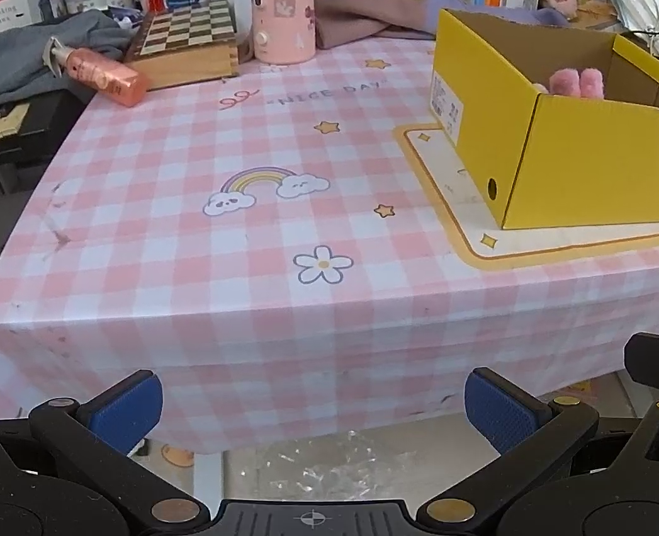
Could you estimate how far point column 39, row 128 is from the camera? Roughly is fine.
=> Roughly 47 cm.
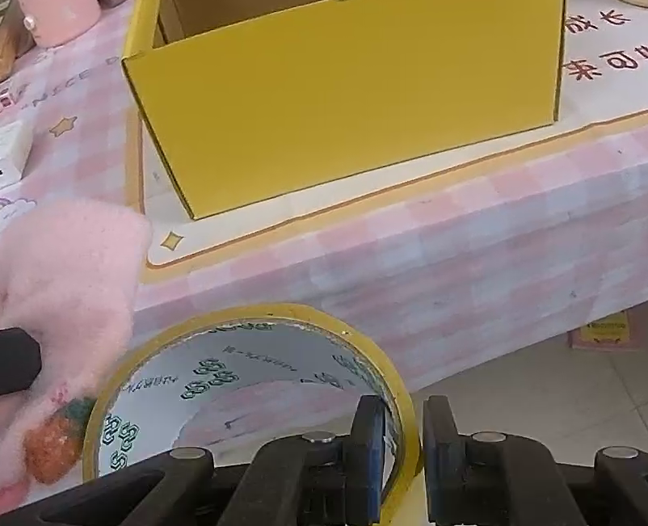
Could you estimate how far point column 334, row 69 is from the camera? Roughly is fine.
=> Roughly 30 cm.
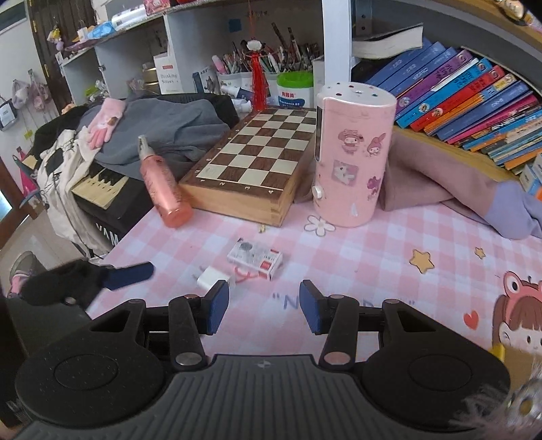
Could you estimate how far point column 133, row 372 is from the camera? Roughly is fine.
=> Roughly 5 cm.
